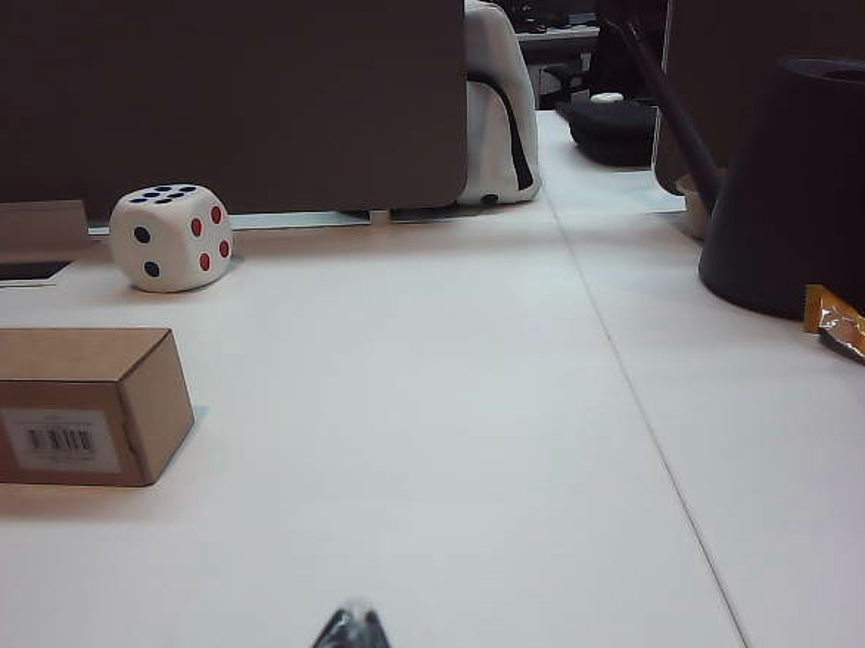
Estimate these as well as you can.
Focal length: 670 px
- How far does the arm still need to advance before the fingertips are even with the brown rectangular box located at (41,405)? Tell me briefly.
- Approximately 22.0 centimeters.
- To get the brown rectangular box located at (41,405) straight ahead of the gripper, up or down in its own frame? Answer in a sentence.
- Shift down.
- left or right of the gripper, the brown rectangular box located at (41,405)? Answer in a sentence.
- I'd say left.
